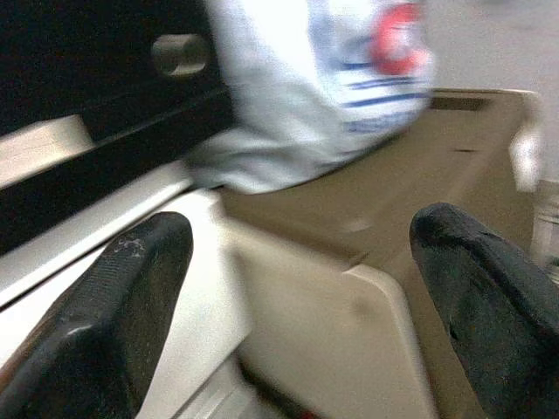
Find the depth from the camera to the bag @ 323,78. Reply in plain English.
Roughly 0.304 metres.
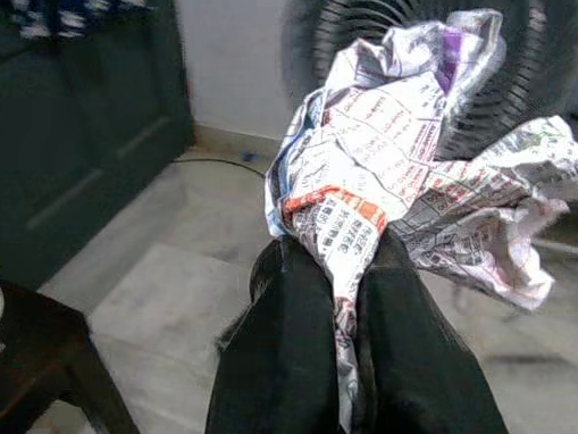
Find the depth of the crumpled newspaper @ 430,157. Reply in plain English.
Roughly 0.098 metres.
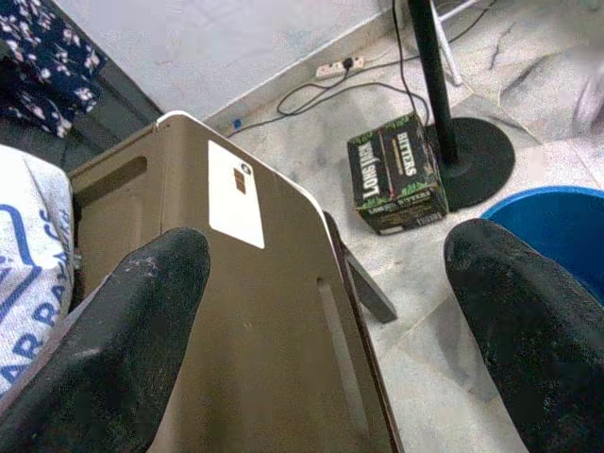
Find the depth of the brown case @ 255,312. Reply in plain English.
Roughly 0.258 metres.
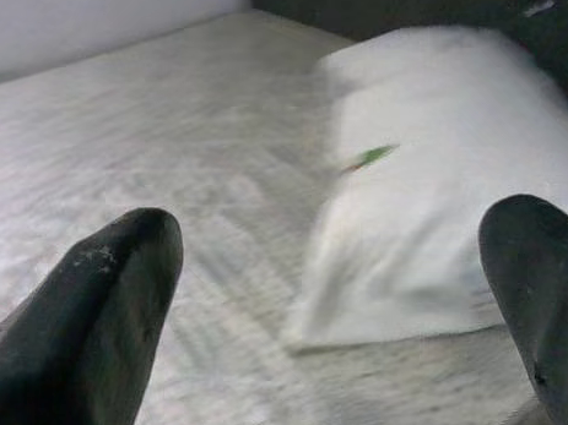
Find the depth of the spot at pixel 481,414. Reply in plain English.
Roughly 0.435 metres.
